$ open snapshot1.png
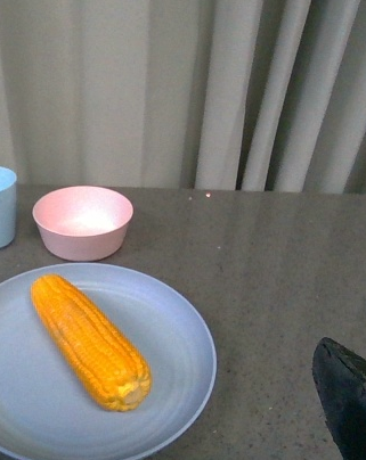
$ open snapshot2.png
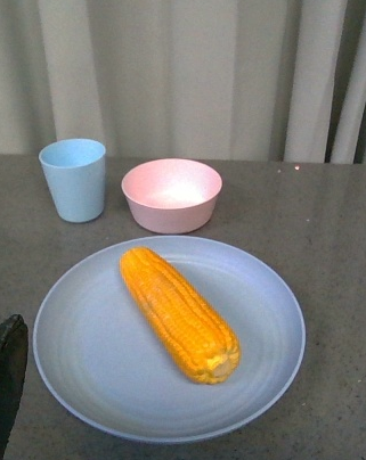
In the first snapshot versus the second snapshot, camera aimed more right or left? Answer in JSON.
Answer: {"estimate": "right"}
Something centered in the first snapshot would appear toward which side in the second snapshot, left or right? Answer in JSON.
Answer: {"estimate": "right"}
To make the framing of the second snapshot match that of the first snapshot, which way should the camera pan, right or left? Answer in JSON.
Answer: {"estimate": "right"}
